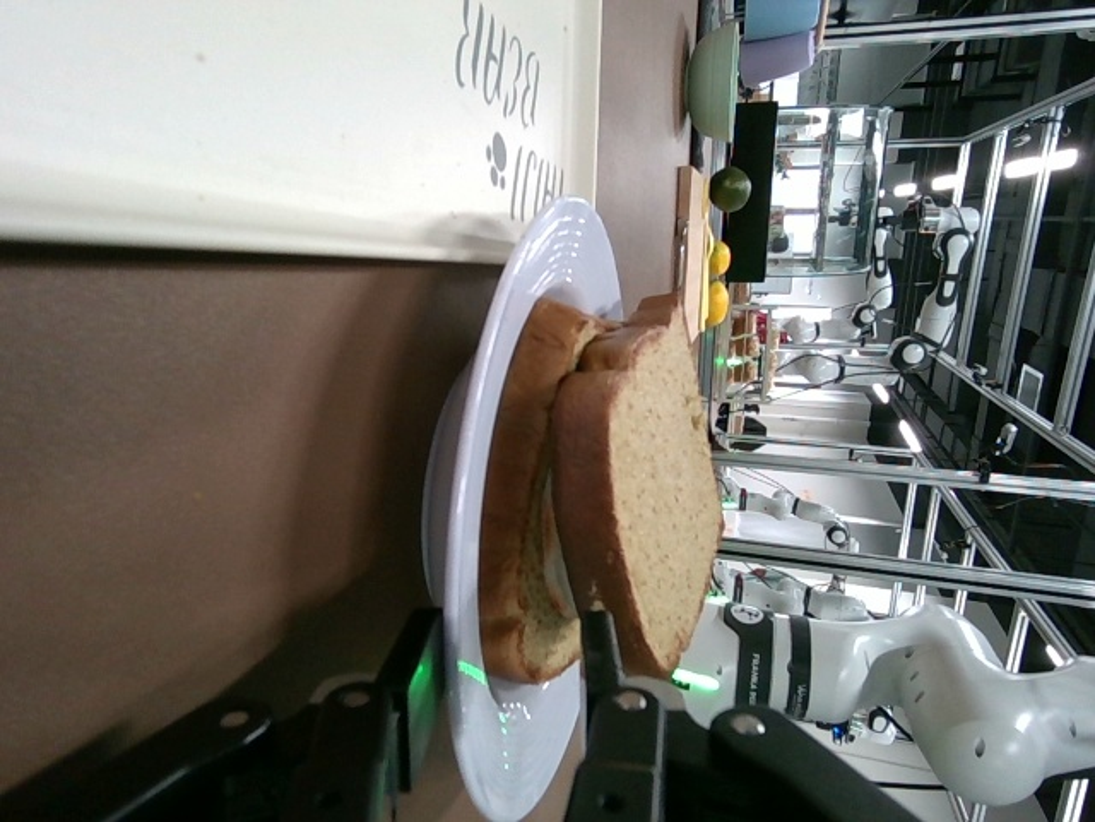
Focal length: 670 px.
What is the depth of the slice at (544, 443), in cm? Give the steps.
Physical size ≈ 13.0 cm
Edge pixels: (520, 681), (559, 304)
Size in pixels = √((559 − 520)² + (681 − 304)²) = 379 px
Depth = focal length × physical size ÷ size in pixels = 670 × 13.0 ÷ 379 = 23.0 cm
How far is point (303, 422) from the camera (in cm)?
14.9
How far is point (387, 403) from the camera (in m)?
0.182
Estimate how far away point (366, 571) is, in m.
0.179
